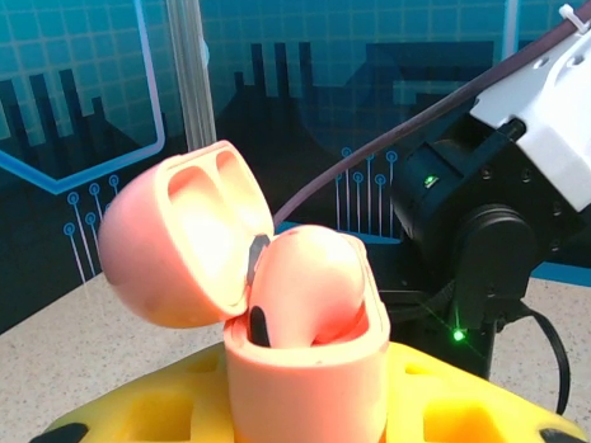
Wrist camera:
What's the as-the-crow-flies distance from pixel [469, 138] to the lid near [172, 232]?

approximately 20.8cm

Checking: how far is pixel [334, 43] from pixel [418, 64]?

approximately 12.8cm

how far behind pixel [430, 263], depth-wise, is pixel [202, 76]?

approximately 60.6cm

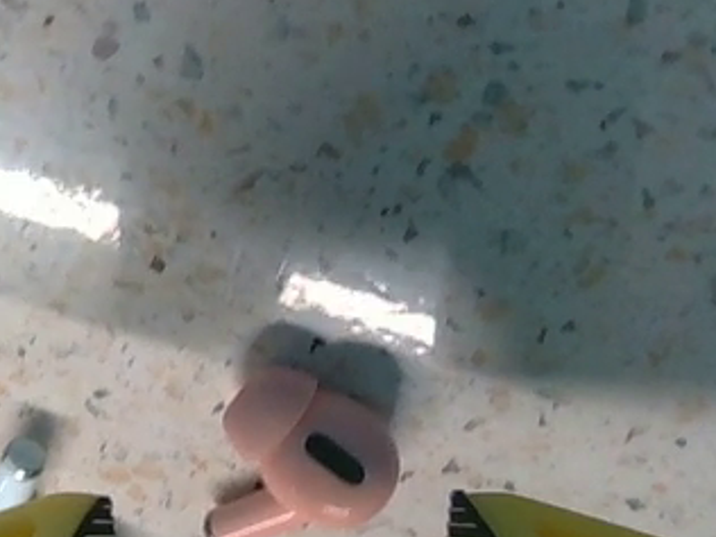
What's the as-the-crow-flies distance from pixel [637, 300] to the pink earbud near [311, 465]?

approximately 4.3cm

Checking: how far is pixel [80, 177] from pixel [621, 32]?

approximately 6.2cm

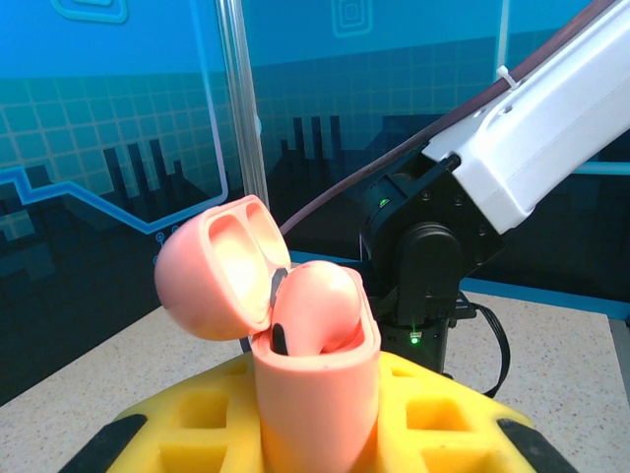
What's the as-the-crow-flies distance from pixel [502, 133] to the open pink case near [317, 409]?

approximately 18.2cm

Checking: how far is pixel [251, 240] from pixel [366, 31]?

approximately 69.0cm

